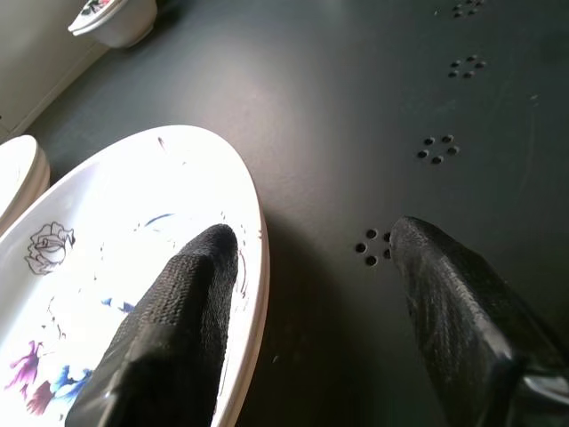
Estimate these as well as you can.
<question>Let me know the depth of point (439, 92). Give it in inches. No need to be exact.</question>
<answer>~7 inches</answer>
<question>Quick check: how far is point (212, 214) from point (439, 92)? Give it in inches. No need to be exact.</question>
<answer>~5 inches</answer>
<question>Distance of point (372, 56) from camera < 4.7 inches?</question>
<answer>no</answer>
